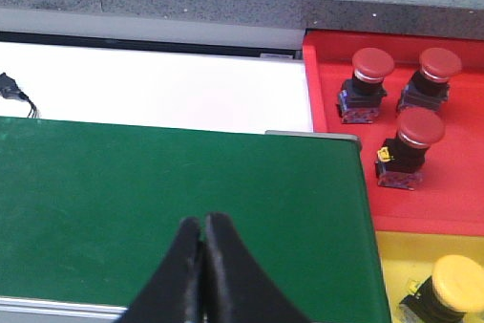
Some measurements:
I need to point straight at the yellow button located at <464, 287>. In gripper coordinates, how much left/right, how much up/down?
16.4 cm to the right, then 13.2 cm down
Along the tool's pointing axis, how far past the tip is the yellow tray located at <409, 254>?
About 22.8 cm
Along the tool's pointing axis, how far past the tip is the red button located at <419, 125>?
About 26.9 cm
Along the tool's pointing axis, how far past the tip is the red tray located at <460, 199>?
About 28.5 cm
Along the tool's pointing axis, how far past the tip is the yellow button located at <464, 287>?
About 15.0 cm
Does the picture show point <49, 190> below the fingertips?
No
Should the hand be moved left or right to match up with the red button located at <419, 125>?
Right
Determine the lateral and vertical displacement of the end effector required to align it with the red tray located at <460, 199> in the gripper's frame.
23.2 cm to the right, then 14.5 cm down
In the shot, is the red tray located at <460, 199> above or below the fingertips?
Above
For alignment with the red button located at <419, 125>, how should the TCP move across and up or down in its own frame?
17.6 cm to the right, then 6.8 cm down
